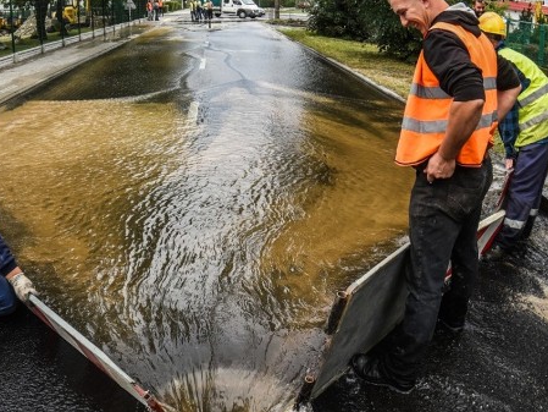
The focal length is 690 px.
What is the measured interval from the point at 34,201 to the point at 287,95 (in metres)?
7.38

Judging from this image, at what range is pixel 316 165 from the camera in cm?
847

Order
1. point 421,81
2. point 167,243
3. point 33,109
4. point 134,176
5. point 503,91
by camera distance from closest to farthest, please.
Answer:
1. point 421,81
2. point 503,91
3. point 167,243
4. point 134,176
5. point 33,109

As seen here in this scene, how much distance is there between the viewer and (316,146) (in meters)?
9.46

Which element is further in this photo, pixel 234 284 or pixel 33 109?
pixel 33 109

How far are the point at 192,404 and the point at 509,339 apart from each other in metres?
2.21

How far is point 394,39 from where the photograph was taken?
20973 millimetres

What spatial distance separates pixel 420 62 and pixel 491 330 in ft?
6.93

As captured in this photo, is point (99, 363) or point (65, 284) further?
point (65, 284)

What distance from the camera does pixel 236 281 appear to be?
5.32 meters

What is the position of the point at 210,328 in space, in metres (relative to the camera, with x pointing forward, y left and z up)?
(4.65, 0.43, -0.83)

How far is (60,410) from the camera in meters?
3.80

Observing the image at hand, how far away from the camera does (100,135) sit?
989 centimetres

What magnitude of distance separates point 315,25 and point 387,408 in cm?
2907

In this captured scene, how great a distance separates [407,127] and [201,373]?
187 cm

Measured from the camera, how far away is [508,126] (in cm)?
571

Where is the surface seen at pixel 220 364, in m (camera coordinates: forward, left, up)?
(4.24, 0.33, -0.98)

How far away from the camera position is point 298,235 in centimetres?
622

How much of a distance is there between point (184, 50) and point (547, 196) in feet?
57.0

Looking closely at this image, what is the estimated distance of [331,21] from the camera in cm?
3056

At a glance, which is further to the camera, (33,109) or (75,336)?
(33,109)

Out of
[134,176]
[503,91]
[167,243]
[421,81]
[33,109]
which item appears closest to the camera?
[421,81]

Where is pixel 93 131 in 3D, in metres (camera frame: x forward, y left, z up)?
(10.13, 2.65, 1.09)
